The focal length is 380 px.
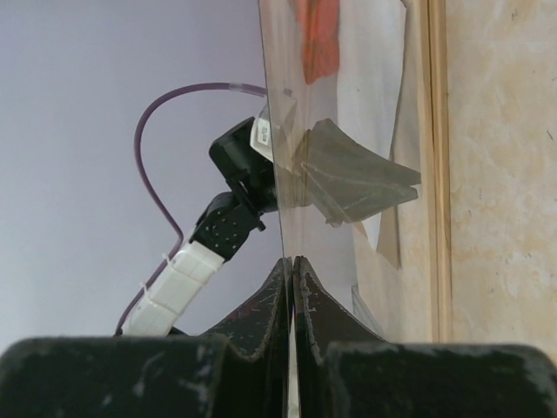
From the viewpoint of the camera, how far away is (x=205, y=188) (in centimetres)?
85.0

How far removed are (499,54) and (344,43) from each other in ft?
1.42

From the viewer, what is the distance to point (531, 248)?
9.78 inches

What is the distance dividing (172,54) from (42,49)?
25.3 centimetres

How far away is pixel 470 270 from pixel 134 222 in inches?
28.30

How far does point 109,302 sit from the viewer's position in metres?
0.89

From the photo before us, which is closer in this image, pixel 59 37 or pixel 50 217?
pixel 59 37

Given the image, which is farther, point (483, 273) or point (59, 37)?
point (59, 37)

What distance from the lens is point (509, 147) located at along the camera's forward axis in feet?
0.84

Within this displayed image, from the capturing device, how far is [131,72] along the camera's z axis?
0.80 m

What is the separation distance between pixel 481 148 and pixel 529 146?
56mm

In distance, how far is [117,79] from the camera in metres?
0.80

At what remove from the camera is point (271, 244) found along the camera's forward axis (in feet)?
2.88

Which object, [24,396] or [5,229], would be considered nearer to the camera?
[24,396]

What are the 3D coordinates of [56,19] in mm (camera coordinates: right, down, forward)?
(-437, -373, 769)

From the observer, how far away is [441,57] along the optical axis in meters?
0.33

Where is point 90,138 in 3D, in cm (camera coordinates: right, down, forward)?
(-39.3, -14.7, 81.6)
